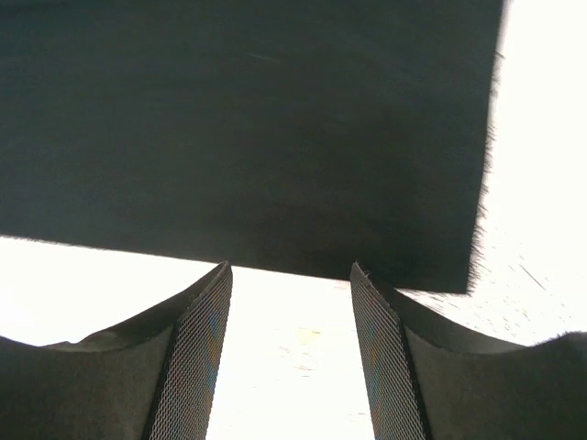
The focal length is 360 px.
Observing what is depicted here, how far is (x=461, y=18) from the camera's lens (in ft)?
0.460

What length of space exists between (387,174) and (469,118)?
4.0 cm

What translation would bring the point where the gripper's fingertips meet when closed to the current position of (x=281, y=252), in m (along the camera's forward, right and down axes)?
(0.037, -0.005, -0.004)

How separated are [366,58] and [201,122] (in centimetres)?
8.3

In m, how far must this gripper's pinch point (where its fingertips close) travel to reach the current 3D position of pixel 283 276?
0.042

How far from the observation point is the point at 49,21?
0.599ft

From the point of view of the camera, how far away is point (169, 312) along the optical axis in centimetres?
9.3

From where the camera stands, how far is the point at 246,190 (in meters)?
0.182

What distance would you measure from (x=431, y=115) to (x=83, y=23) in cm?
17.6

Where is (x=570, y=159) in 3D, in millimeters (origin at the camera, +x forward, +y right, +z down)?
(144, 112, -26)

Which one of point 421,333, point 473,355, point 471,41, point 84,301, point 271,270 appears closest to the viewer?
point 473,355

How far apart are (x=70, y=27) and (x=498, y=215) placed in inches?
8.91

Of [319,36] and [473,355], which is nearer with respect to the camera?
[473,355]

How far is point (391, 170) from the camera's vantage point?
0.532ft

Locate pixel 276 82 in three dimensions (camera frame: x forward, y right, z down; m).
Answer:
(0.165, -0.008, -0.065)

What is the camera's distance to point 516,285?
161mm

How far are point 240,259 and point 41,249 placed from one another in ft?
0.455

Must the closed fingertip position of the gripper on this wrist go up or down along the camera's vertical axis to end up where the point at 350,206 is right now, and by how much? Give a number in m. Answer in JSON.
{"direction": "up", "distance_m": 0.027}

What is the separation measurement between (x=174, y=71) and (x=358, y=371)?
182mm

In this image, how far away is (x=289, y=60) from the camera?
0.527 feet

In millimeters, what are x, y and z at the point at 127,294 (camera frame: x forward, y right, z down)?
(221, -103, 44)

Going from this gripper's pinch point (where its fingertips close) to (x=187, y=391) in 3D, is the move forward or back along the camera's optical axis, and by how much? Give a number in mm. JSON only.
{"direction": "back", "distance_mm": 59}

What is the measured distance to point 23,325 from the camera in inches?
9.96

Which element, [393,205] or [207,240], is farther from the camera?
[207,240]

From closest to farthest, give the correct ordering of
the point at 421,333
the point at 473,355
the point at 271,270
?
the point at 473,355
the point at 421,333
the point at 271,270

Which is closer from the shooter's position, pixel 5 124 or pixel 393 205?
pixel 393 205

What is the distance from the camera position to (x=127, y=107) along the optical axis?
0.186 metres
